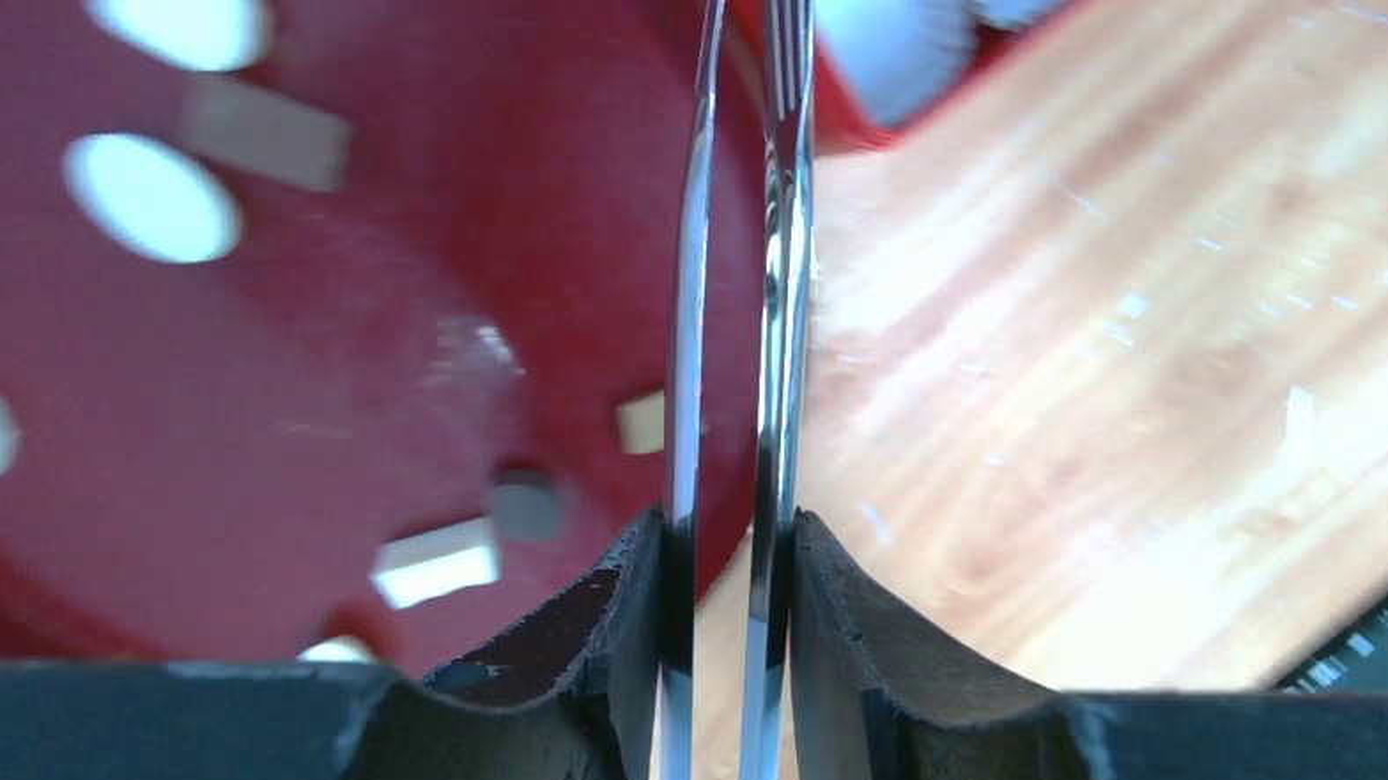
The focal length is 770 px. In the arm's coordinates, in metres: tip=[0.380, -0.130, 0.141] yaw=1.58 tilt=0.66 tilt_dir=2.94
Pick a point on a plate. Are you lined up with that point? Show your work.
Plate: pixel (289, 388)
Spot straight below the gripper: (674, 401)
Error right in the image ~ -0.124 m
Error up in the image ~ 0.005 m
Image right, in the arm's axes = (cos(yaw), sin(yaw)) = (cos(1.58), sin(1.58)) = (-0.009, 1.000)
Image up, in the arm's axes = (-sin(yaw), cos(yaw)) = (-1.000, -0.009)
Move = error right * image right + error up * image up = -0.124 * (-0.009, 1.000) + 0.005 * (-1.000, -0.009) = (-0.004, -0.124) m
New position = tip + move = (0.380, -0.130) + (-0.004, -0.124) = (0.376, -0.254) m
Length of the move = sqrt((-0.004)**2 + (-0.124)**2) = 0.124 m
Lined up (within 0.02 m)? 0.124 >= 0.02, so no
